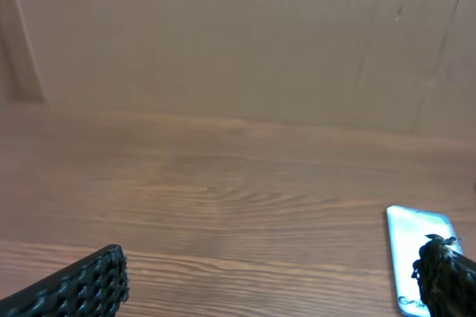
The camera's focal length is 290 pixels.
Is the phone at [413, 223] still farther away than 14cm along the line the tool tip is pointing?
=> yes
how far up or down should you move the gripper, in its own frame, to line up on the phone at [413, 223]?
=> down: 15.7cm
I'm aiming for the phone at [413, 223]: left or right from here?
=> right
